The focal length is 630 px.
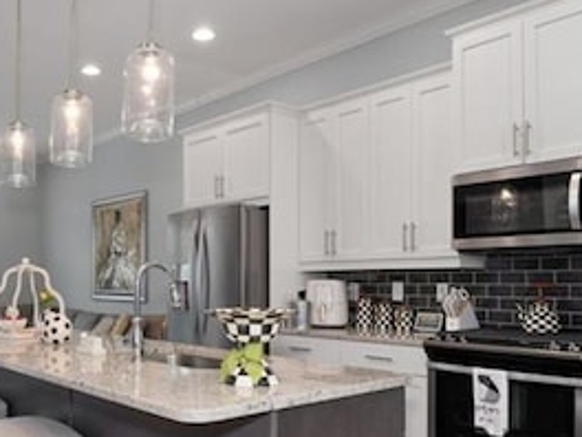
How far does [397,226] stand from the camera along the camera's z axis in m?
3.94

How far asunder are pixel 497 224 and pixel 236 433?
212cm

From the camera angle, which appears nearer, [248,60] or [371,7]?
[371,7]

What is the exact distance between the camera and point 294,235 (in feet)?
14.3

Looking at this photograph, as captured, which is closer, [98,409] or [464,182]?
[98,409]

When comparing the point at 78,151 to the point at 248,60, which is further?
the point at 248,60

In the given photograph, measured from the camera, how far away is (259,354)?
5.99 ft

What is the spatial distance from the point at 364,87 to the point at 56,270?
5.14m

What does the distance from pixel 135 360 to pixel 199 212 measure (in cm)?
218

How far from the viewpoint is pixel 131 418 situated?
2.16 metres

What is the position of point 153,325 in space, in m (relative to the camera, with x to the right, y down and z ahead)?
(-1.31, 1.01, 5.72)

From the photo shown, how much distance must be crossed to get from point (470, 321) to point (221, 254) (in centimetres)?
160

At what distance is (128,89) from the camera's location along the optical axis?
2438 millimetres

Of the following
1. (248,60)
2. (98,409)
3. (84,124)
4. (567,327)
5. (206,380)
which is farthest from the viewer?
(248,60)

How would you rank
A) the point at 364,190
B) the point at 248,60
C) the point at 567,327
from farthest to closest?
the point at 248,60, the point at 364,190, the point at 567,327

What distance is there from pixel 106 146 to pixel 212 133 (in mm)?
2714

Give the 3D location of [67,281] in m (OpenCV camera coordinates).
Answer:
(-2.82, 0.79, 7.52)

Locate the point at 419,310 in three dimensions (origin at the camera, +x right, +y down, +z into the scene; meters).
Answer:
(0.78, 0.59, 4.12)

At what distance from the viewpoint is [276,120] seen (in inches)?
172

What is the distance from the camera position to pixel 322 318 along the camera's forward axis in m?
4.21

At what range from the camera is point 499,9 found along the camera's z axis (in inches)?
153

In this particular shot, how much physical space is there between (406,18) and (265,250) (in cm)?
169

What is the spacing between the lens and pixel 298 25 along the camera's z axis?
14.4ft
